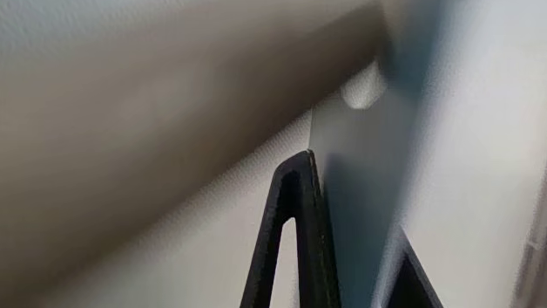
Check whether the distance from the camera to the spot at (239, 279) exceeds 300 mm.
no
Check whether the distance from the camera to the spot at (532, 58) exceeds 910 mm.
no
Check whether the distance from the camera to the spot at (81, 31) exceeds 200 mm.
no
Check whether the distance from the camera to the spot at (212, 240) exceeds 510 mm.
no
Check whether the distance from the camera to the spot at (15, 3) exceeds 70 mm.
yes
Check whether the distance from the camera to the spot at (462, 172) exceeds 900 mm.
no
